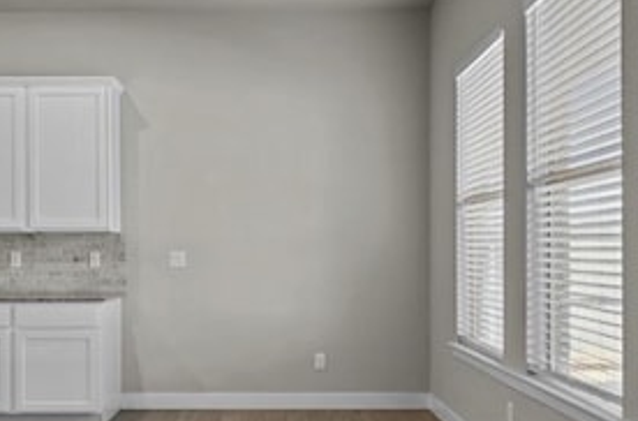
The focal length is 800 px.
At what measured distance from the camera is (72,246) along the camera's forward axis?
18.4 ft

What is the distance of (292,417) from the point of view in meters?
5.43

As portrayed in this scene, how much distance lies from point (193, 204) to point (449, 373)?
84.3 inches

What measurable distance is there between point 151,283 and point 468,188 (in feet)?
7.72

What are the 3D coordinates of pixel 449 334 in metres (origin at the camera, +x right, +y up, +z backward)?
(0.83, -0.81, -5.21)

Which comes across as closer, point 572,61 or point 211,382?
point 572,61

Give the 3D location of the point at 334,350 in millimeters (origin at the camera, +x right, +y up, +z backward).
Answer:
(99, -1014, -5752)

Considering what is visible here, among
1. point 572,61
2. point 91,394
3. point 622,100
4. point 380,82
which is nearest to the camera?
point 622,100

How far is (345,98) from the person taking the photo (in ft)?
19.2

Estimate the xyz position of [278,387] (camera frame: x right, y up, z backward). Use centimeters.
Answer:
(-30, -128, -572)

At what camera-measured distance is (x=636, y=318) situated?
2584 millimetres

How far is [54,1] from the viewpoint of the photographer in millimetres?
5512

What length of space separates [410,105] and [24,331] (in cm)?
310

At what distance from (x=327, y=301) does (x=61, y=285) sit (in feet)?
6.28

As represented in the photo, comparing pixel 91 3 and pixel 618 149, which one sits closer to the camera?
pixel 618 149

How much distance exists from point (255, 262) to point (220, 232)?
332mm

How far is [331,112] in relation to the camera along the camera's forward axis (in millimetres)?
5847

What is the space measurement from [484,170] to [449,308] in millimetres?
1109

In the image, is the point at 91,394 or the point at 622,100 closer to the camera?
the point at 622,100

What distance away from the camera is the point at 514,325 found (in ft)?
12.5

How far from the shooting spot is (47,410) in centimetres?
498

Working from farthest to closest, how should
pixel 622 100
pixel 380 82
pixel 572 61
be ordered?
pixel 380 82
pixel 572 61
pixel 622 100

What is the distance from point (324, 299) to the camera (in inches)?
227
